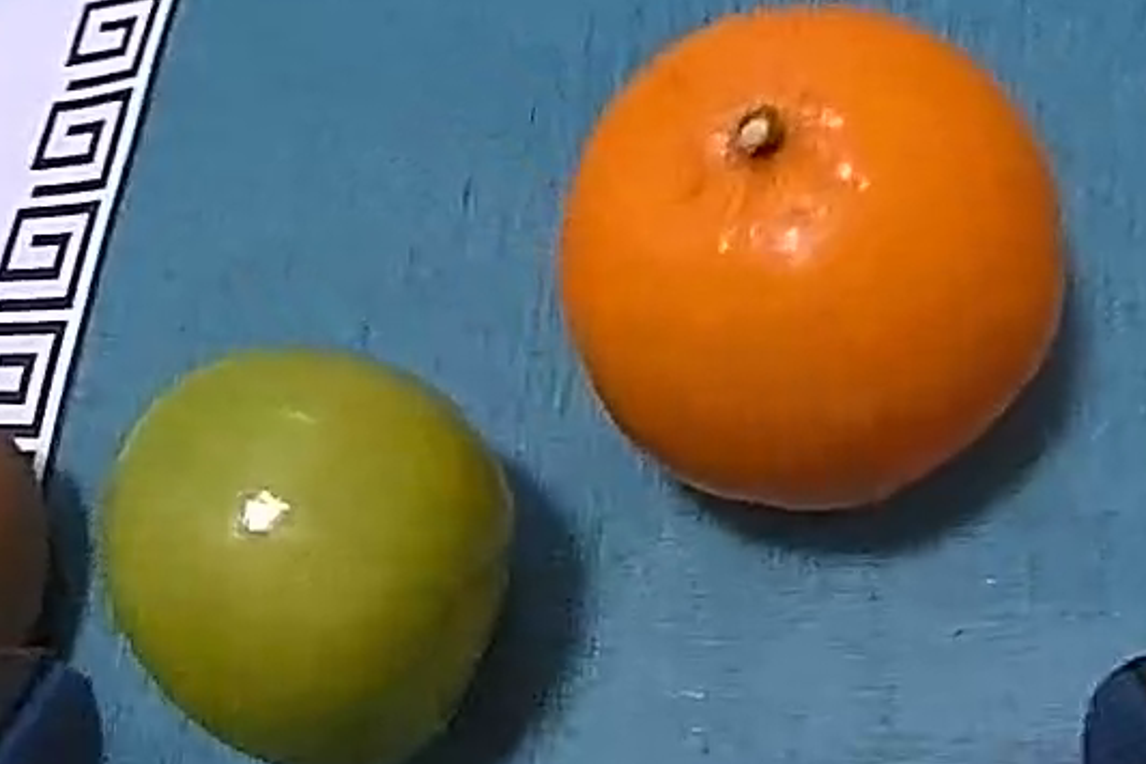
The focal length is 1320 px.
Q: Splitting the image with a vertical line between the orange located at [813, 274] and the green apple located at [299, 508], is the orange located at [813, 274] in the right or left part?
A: right
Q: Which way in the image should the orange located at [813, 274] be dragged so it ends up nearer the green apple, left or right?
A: left
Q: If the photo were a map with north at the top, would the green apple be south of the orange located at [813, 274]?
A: yes
